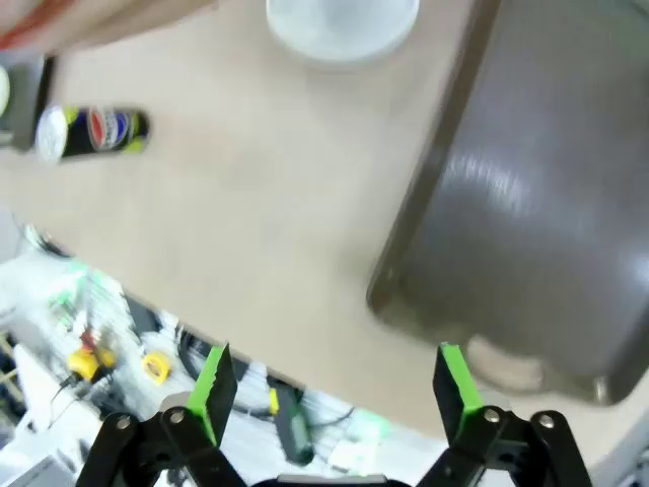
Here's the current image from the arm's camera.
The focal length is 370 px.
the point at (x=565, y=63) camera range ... 221 millimeters
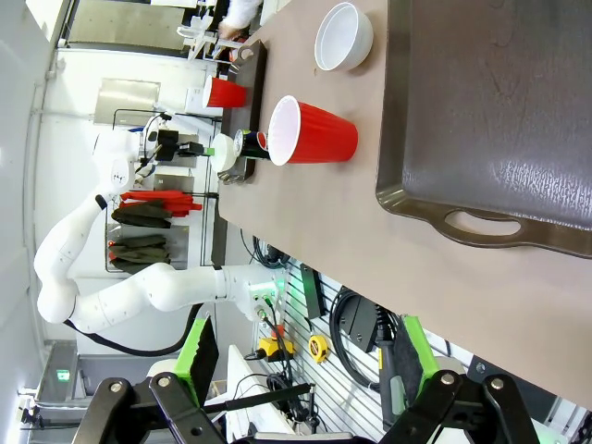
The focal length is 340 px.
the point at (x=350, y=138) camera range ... 463 millimeters
